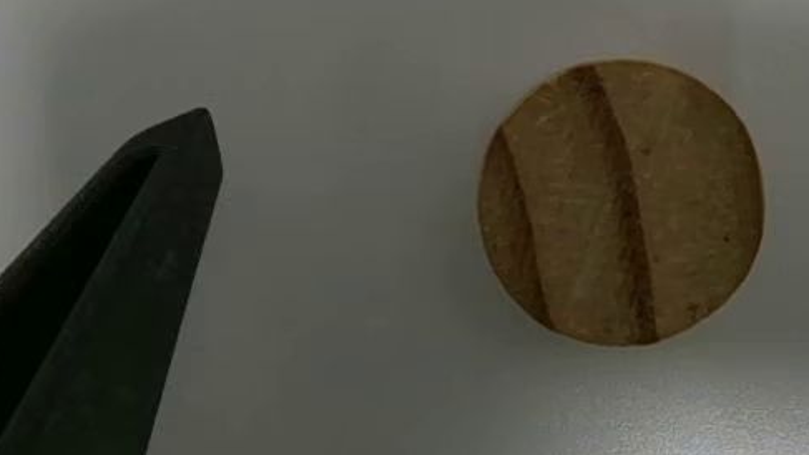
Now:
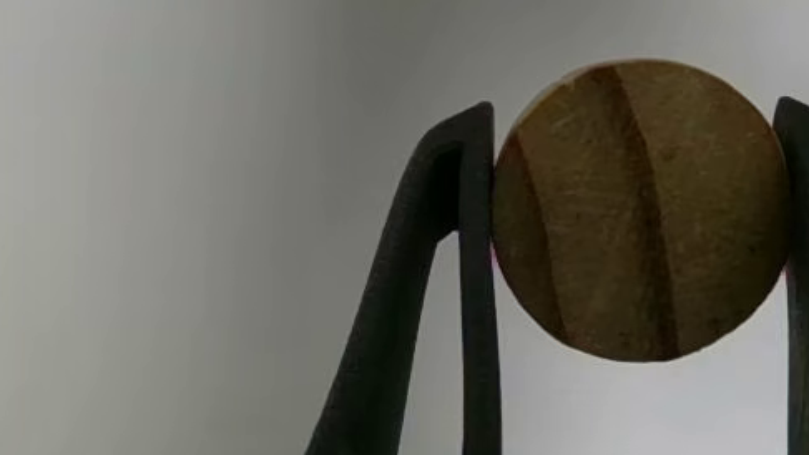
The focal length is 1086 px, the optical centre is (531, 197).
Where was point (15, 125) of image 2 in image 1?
out of view
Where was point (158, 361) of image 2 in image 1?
out of view
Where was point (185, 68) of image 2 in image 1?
out of view
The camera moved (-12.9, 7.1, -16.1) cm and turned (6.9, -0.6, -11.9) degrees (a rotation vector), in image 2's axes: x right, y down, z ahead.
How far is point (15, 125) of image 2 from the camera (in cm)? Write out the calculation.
Same point in image 1: out of view, so can't triangulate
Estimated depth ≈ 31.5 cm
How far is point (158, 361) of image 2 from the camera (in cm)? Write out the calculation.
Same point in image 1: out of view, so can't triangulate
Estimated depth ≈ 31.2 cm
